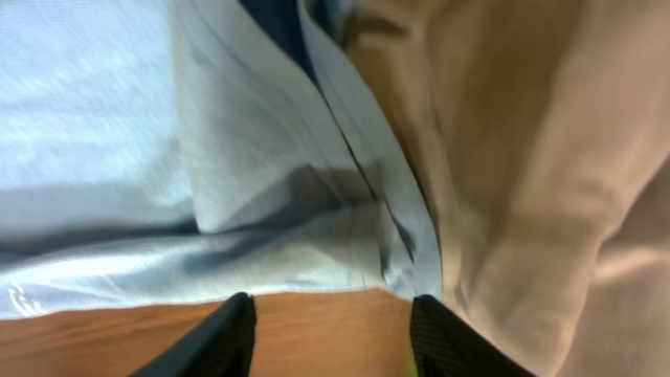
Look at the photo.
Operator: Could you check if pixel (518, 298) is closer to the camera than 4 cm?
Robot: No
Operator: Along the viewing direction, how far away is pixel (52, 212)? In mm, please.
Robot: 157 mm
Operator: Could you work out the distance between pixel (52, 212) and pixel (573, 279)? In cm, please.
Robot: 20.5 cm
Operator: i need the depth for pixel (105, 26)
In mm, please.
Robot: 99 mm
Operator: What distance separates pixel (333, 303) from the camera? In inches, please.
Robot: 8.1 in
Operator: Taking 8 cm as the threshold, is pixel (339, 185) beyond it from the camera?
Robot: Yes
